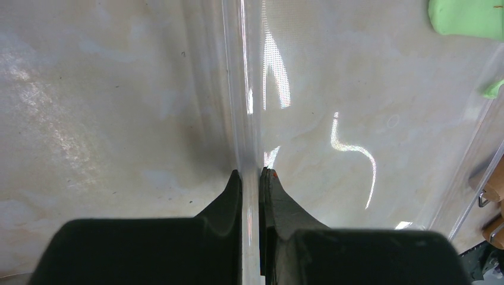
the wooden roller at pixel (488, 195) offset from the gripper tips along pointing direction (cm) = 4.7
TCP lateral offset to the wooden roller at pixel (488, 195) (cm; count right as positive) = +24.2
